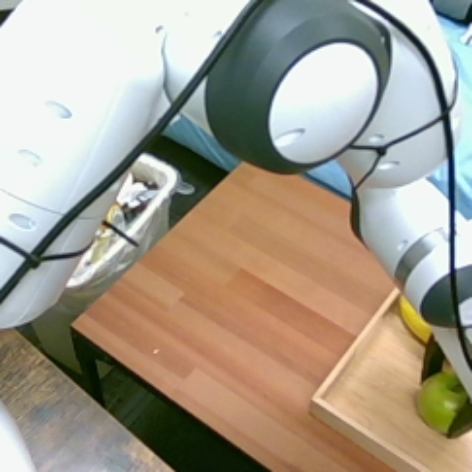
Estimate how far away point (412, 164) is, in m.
0.55
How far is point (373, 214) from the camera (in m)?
0.78
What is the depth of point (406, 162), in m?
0.55
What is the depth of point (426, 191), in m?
0.78
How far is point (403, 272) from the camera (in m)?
0.74
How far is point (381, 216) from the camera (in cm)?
77.2
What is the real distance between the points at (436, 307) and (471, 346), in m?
0.18
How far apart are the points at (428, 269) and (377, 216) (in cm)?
8.1
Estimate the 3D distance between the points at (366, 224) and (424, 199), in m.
0.06
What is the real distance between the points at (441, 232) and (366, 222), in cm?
8.1
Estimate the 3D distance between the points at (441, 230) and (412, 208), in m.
0.04
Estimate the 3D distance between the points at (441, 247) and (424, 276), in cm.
3.2
